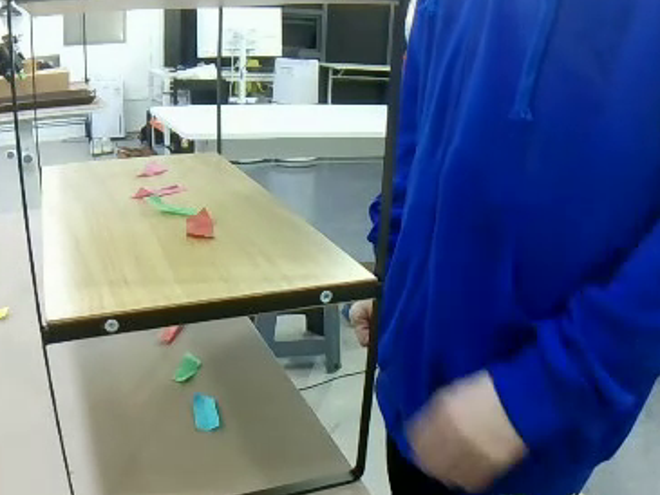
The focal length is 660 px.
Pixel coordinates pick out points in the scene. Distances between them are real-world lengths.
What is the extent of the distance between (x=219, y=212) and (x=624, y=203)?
308mm

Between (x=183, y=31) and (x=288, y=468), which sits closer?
(x=288, y=468)

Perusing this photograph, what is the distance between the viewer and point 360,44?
7.19m

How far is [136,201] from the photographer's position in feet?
1.80

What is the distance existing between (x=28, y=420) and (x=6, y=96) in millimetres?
2196

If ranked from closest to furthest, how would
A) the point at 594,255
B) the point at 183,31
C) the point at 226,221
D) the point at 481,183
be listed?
1. the point at 594,255
2. the point at 481,183
3. the point at 226,221
4. the point at 183,31

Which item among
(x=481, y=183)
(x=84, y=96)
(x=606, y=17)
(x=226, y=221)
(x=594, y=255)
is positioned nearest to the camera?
(x=606, y=17)

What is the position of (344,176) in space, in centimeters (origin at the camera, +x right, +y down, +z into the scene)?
(10.8, -52.4, 474.6)

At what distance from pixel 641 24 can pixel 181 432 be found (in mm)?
449

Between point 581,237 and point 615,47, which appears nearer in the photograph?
point 615,47

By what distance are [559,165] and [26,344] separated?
532 mm

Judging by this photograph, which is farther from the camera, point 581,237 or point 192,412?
point 192,412

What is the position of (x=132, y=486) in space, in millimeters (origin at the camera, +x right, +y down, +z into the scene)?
(-144, 173, 436)

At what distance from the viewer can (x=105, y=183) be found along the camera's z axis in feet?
1.96

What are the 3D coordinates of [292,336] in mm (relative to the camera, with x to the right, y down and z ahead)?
(-140, 330, 2391)

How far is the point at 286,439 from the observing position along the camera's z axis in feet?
1.67

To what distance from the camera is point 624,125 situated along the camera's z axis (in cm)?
36.8

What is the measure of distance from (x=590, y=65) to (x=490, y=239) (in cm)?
14.1

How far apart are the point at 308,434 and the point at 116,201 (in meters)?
0.26

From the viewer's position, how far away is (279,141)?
1.85m

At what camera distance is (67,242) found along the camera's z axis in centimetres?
44.5

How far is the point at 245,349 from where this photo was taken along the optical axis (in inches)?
25.49

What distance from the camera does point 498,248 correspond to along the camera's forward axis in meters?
0.45
